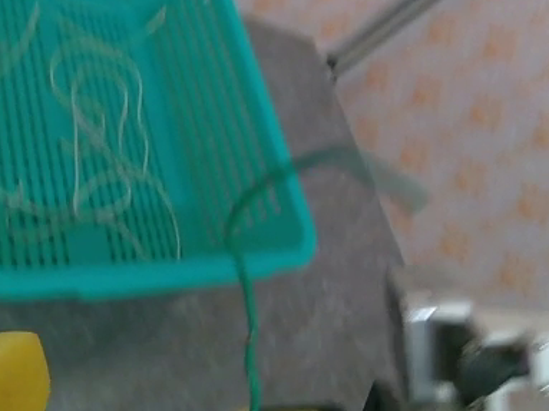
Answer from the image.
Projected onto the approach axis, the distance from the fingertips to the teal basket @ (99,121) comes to 36.5 centimeters.
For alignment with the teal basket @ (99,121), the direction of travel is left.
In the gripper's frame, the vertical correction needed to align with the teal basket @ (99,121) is 11.1 centimeters down.
